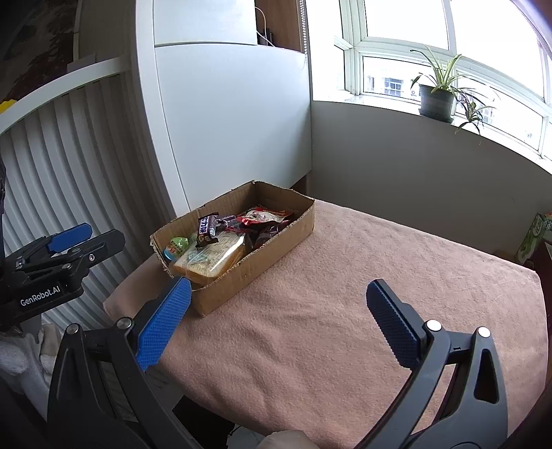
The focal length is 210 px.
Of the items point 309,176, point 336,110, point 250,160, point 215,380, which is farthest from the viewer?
point 309,176

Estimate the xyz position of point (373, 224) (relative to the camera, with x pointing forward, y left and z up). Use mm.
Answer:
(402, -196, -14)

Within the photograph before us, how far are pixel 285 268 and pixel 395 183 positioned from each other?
0.654m

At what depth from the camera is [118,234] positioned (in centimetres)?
13.5

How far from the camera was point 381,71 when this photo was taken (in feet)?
3.529

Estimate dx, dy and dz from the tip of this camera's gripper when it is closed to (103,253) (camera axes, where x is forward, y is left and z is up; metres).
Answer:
(-0.013, 0.129, 0.010)

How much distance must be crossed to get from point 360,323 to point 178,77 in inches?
20.12

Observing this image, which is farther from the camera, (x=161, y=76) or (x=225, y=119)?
(x=225, y=119)

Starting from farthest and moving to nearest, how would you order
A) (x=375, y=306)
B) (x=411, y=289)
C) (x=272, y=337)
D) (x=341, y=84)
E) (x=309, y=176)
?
(x=341, y=84) → (x=309, y=176) → (x=411, y=289) → (x=272, y=337) → (x=375, y=306)

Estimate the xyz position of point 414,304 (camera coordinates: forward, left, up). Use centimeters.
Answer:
(24.5, -20.2, -12.8)

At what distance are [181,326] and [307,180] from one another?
33.32 inches

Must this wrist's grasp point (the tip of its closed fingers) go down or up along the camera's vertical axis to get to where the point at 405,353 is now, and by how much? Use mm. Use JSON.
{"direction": "down", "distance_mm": 18}

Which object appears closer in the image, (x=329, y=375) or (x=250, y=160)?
(x=329, y=375)

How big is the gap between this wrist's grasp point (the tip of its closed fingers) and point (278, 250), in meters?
0.195

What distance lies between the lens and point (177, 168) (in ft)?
1.282

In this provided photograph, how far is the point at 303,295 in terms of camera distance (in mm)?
286

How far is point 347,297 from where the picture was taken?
276mm

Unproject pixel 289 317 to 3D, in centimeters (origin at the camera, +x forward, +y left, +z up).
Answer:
(25.7, -1.6, -13.1)

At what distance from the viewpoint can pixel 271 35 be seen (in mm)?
626

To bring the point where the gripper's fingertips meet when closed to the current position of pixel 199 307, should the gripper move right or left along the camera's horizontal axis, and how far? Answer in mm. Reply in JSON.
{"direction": "left", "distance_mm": 102}

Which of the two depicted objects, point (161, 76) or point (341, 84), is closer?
point (161, 76)

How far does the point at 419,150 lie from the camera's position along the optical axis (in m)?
0.622

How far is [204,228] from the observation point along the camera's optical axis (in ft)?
1.073

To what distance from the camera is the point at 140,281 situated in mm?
311

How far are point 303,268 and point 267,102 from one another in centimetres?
48.7

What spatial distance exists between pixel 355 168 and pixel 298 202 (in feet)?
1.749

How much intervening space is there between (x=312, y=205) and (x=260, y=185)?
144 millimetres
